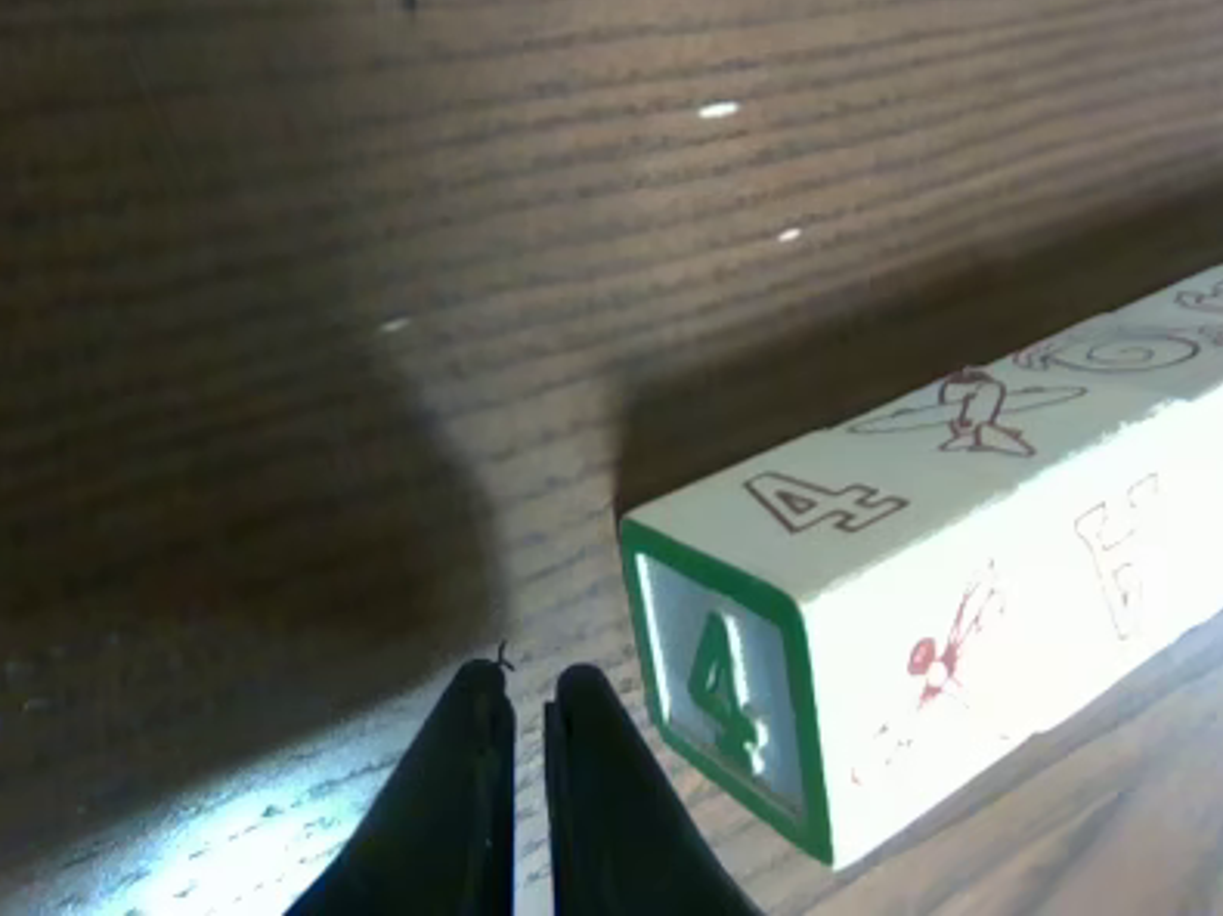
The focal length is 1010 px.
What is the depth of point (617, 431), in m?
0.11
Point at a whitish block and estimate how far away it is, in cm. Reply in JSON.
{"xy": [905, 586], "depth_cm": 9.2}
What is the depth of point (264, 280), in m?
0.09
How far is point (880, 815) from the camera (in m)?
0.09
